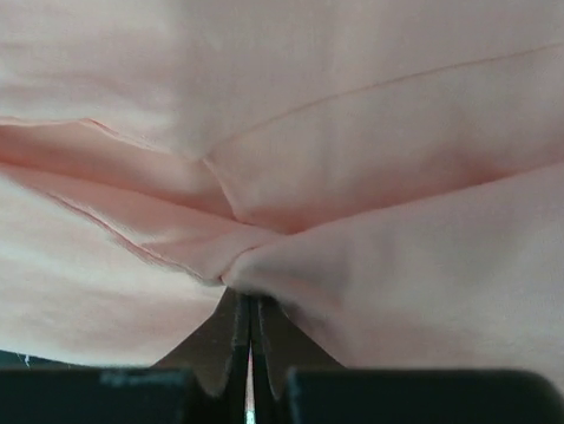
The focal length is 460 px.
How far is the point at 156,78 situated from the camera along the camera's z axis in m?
0.121

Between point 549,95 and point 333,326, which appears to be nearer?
point 549,95

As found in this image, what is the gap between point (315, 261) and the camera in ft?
0.422

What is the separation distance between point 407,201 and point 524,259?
3.2 centimetres

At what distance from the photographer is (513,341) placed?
0.129m

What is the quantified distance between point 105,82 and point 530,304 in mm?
127

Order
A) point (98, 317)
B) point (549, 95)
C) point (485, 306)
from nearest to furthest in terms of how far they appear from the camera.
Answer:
1. point (549, 95)
2. point (485, 306)
3. point (98, 317)

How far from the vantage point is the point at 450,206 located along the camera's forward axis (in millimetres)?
117

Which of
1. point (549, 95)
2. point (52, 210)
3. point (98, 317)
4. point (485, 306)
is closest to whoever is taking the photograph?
point (549, 95)

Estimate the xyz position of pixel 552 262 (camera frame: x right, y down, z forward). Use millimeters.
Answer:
(66, 12, 116)

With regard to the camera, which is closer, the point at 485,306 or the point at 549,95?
the point at 549,95

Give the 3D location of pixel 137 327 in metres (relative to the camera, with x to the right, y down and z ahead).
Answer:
(-0.055, 0.044, 0.171)

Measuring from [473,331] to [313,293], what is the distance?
1.80 inches

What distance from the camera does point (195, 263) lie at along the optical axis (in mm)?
138

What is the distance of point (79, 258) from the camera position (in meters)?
0.157

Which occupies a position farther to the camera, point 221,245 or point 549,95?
point 221,245

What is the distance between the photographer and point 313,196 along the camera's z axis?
0.419 feet

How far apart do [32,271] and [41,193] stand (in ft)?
0.137

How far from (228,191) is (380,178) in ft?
0.139

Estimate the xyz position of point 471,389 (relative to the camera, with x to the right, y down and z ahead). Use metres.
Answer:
(0.014, 0.013, 0.034)

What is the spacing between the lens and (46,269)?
0.547 ft

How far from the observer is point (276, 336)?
95 millimetres
